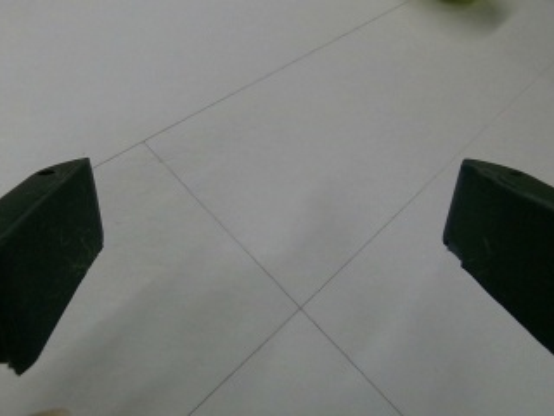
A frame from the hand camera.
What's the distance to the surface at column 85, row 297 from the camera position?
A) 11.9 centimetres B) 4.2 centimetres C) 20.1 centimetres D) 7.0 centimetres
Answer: A) 11.9 centimetres
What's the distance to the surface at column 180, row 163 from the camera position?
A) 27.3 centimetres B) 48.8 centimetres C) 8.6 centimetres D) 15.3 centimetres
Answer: D) 15.3 centimetres
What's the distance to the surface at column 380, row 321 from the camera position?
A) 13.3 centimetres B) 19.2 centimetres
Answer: A) 13.3 centimetres
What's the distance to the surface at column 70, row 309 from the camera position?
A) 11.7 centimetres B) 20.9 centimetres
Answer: A) 11.7 centimetres
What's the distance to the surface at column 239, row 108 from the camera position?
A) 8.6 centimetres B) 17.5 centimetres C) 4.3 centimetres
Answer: B) 17.5 centimetres
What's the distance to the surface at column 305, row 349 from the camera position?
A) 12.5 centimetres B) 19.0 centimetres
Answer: A) 12.5 centimetres
